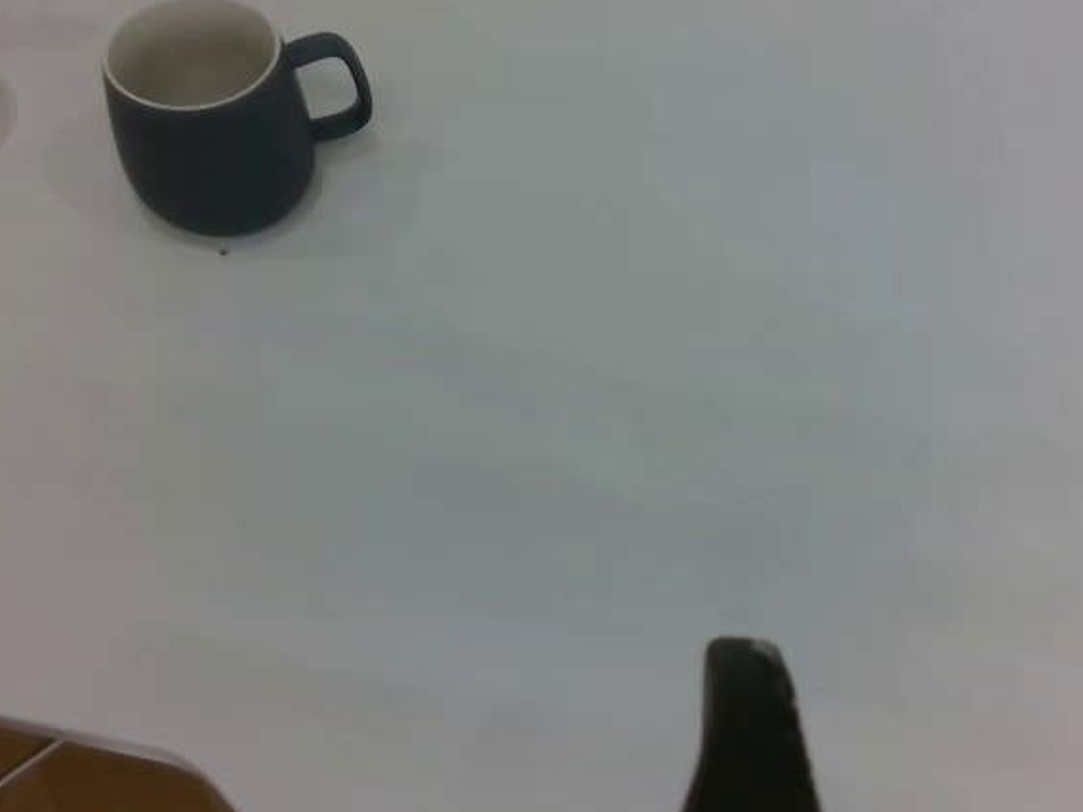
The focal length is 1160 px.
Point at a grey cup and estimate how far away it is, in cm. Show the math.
Location: (204, 147)
Opposite edges: (190, 232), (261, 14)
Apparent size = √((261 - 190)² + (232 - 14)²) = 229 px
Real size ≈ 11.2 cm
Depth = focal length · real size / apparent size = 1160 · 11.2 / 229 = 56.7 cm
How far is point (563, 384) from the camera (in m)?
0.554
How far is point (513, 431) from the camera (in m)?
0.539
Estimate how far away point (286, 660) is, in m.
0.478
